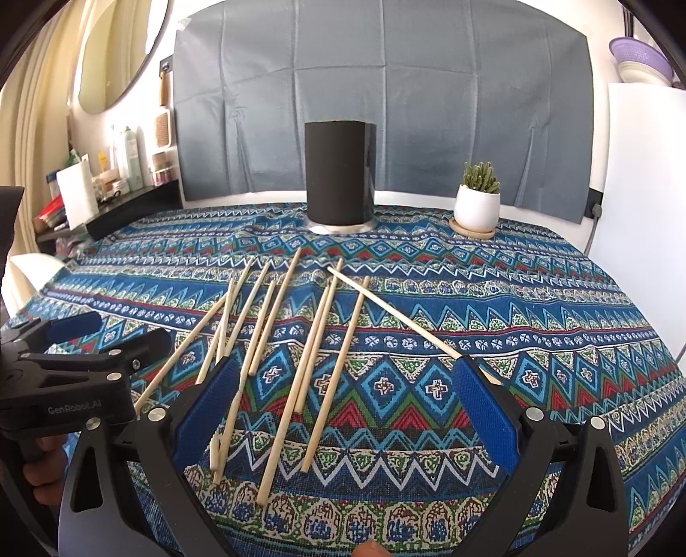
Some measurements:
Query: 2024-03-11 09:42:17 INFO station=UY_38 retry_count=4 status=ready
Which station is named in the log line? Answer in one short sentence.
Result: The station is UY_38.
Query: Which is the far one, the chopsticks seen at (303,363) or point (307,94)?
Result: point (307,94)
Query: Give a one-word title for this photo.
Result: Sticks
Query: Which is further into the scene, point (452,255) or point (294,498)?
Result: point (452,255)
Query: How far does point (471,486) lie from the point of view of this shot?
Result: approximately 9.4 centimeters
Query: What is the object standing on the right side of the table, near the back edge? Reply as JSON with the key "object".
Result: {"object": "potted plant"}
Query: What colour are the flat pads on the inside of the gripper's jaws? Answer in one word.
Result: Blue
